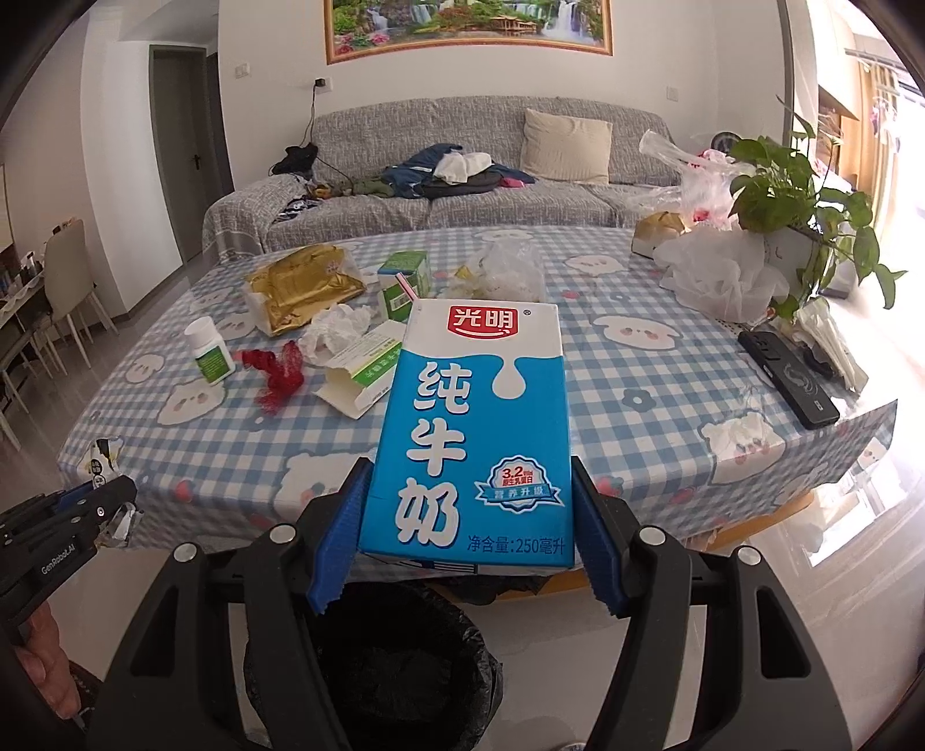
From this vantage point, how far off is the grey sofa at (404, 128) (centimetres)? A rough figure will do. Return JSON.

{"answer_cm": 140}

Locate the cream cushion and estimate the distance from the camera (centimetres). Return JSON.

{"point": [564, 144], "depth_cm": 134}

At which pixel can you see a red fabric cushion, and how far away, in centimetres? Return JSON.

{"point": null, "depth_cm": null}

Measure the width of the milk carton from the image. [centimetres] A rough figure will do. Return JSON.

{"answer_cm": 6}

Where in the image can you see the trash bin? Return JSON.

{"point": [370, 665]}

